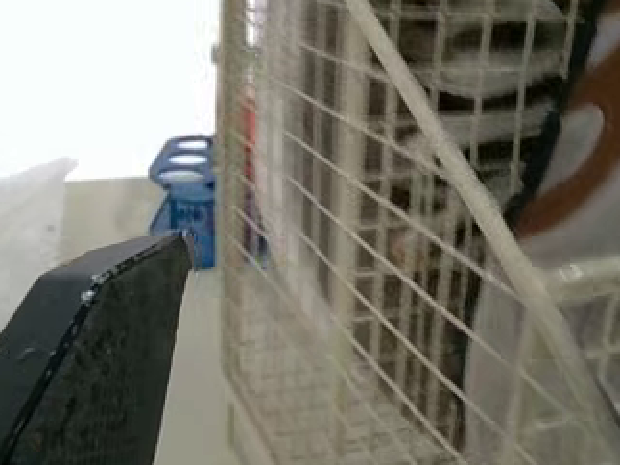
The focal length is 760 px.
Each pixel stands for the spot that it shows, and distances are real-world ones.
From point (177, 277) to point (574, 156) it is 4 inches.
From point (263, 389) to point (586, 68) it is 7 inches.
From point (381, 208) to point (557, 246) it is 2 inches.
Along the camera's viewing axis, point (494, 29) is 7 inches out.
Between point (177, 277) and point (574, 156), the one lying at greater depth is point (574, 156).
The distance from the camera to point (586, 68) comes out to 7 inches.
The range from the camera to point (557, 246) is 6 inches.
